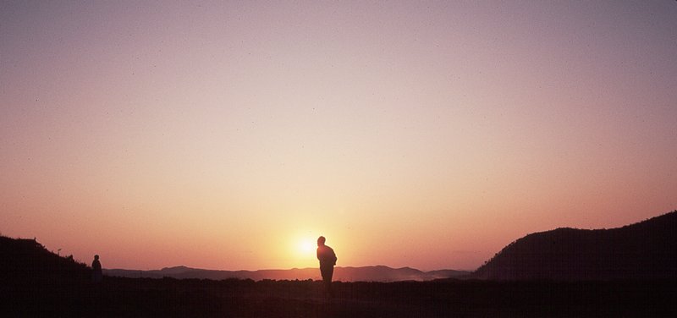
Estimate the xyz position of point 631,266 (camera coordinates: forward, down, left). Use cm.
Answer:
(6450, 1081, -2938)

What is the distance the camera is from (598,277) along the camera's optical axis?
64.1 m

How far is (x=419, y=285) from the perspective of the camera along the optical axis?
106ft

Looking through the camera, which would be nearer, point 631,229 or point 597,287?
point 597,287

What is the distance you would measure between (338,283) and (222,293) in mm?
8397

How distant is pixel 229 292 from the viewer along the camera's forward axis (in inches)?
1056

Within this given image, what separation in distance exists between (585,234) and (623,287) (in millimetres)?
48521

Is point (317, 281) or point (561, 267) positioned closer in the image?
point (317, 281)

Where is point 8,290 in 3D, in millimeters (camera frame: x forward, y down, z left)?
(21609, 4417, 11065)

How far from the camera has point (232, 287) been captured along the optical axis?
3130 centimetres

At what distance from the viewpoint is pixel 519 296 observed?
26.6 metres

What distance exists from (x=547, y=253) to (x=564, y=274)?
22.4ft

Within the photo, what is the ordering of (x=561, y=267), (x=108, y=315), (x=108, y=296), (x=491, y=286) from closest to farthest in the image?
(x=108, y=315), (x=108, y=296), (x=491, y=286), (x=561, y=267)

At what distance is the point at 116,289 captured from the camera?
2497 cm

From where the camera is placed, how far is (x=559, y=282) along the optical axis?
113 ft

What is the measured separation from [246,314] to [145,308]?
2.95 metres

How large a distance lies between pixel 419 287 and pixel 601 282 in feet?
35.7

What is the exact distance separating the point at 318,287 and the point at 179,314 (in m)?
13.5

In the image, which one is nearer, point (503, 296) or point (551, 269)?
point (503, 296)

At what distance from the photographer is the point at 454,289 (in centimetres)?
2973

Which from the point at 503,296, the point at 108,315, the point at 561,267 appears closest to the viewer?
the point at 108,315

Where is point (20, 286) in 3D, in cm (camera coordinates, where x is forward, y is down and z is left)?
(2422, 479, 1196)

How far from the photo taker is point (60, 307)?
59.6ft
